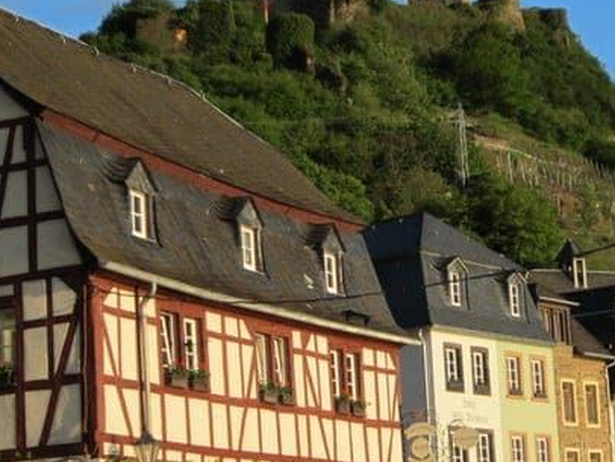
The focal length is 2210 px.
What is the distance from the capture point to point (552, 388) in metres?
67.6

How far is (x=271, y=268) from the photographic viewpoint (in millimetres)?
40812

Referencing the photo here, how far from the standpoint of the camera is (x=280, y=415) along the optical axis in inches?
1572

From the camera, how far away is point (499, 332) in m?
64.8

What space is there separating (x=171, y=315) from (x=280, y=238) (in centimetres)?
542

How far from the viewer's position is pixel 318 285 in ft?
139

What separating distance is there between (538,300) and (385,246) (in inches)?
278

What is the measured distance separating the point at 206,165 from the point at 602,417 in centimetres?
3368

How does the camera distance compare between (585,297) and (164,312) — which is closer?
(164,312)

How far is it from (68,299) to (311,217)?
1016 cm

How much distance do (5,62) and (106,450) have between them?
22.8ft

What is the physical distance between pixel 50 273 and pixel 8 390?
6.40 feet

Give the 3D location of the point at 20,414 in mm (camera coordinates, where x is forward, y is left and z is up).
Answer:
(34629, 4475, -2861)

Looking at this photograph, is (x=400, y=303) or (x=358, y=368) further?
(x=400, y=303)

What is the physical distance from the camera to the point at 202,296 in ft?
122

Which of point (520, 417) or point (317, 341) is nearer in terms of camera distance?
point (317, 341)

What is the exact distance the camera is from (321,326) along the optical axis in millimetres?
41712

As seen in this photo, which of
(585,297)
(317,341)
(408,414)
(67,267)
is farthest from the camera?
(585,297)

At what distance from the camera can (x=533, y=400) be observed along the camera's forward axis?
66527mm

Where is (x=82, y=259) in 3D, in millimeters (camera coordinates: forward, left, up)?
(34559, 3496, -450)

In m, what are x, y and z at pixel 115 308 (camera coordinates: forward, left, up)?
(35.17, 3.04, -1.23)

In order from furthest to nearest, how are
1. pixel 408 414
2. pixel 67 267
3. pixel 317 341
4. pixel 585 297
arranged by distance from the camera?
pixel 585 297 → pixel 408 414 → pixel 317 341 → pixel 67 267

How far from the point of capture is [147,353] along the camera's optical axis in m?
35.7
